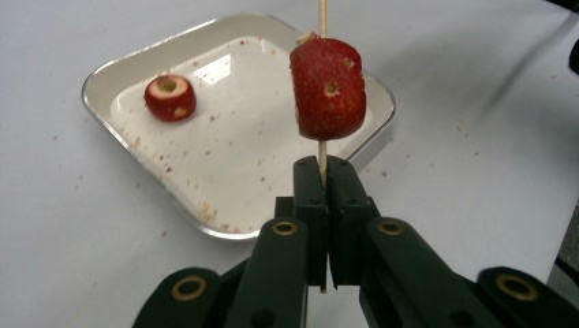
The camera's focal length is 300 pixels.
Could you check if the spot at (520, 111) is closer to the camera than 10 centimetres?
No
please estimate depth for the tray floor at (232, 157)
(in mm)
170 millimetres
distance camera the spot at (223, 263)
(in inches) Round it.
5 inches
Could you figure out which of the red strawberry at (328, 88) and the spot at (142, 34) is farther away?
The spot at (142, 34)
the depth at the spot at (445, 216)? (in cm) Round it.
17 centimetres
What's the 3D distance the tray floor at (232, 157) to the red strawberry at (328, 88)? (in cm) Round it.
10 centimetres
